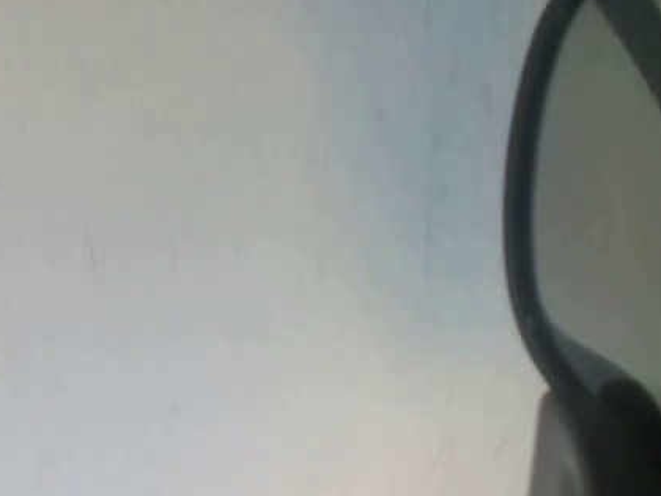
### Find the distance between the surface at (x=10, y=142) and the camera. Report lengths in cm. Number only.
22.6

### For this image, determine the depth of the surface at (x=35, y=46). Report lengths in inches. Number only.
8.7

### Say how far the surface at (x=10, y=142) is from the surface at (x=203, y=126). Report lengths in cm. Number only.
4.6

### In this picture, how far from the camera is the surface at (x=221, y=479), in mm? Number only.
249

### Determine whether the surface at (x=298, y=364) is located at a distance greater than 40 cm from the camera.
No

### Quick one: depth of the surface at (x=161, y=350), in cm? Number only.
24.0

